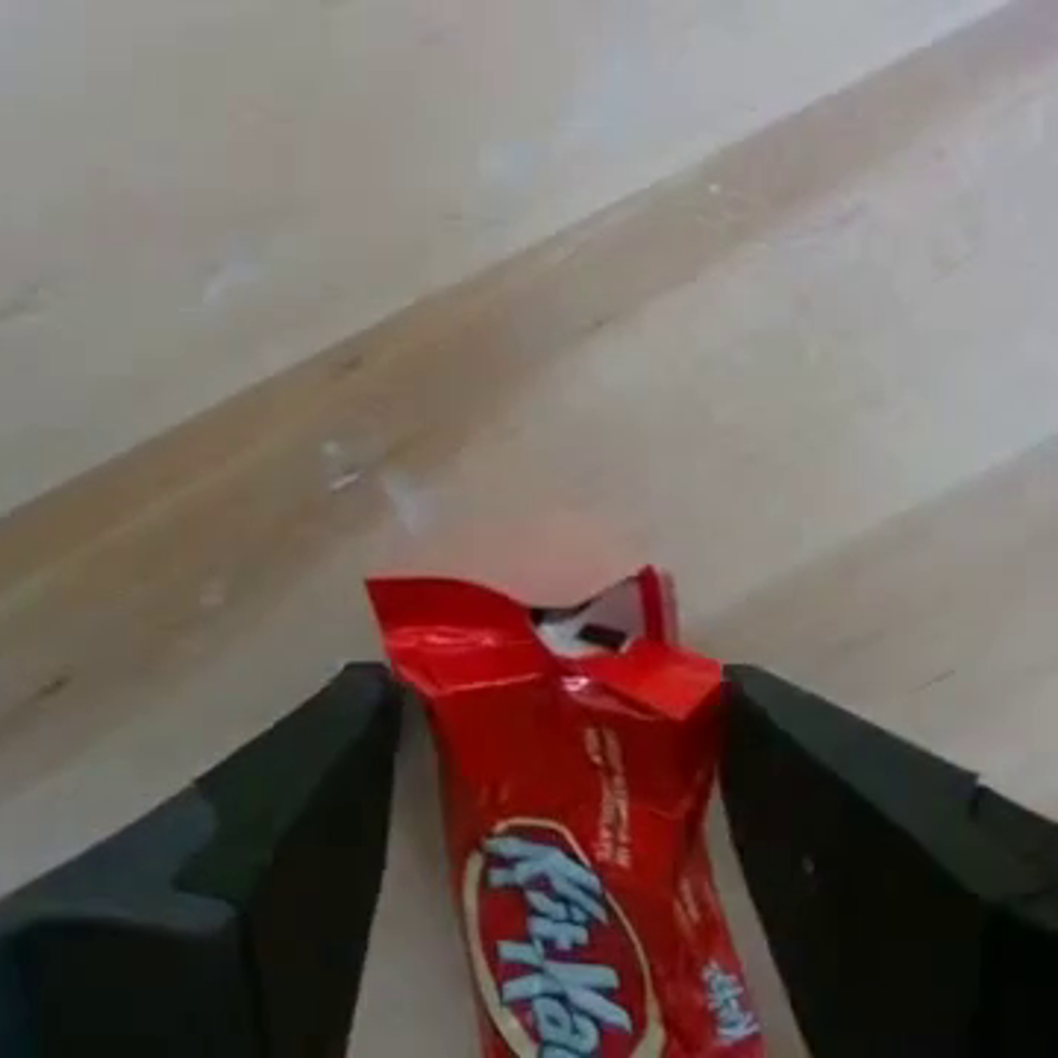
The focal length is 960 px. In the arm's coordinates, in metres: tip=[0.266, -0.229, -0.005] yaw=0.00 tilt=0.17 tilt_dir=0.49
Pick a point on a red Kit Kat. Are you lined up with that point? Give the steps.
Red Kit Kat: at (586, 865)
Where the gripper would land: (558, 703)
Error right in the image ≈ 0.000 m
Error up in the image ≈ -0.012 m
Image right, in the arm's axes = (cos(yaw), sin(yaw)) = (cos(0.00), sin(0.00)) = (1.000, 0.000)
Image up, in the arm's axes = (-sin(yaw), cos(yaw)) = (0.000, 1.000)
Move = error right * image right + error up * image up = 0.000 * (1.000, 0.000) + (-0.012) * (0.000, 1.000) = (0.000, -0.012) m
Target = tip + move = (0.266, -0.229) + (0.000, -0.012) = (0.266, -0.241) m
Distance to move = sqrt(0.000^2 + (-0.012)^2) = 0.012 m
Lined up (within 0.02 m)? 0.012 < 0.02, so yes
